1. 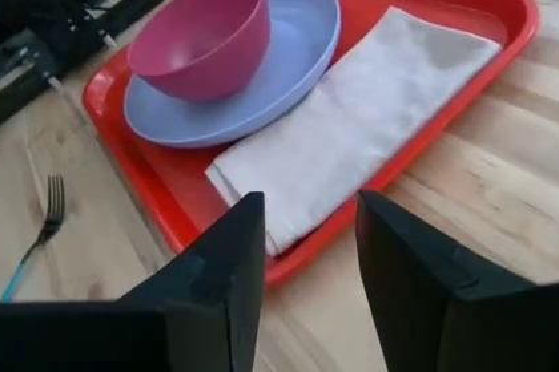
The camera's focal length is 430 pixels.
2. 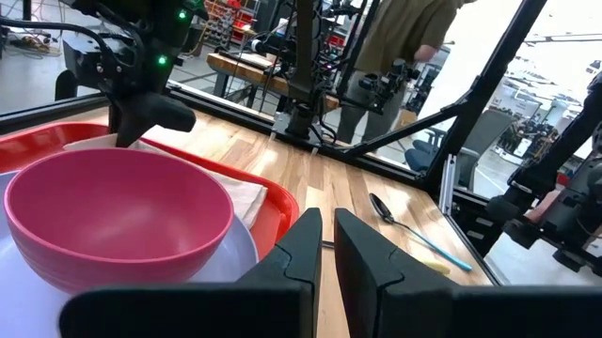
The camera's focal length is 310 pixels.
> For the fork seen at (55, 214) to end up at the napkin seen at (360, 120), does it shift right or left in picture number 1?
right
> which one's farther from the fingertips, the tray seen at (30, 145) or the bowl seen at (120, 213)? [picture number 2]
tray
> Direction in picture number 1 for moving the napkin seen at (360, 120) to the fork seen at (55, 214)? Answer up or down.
down
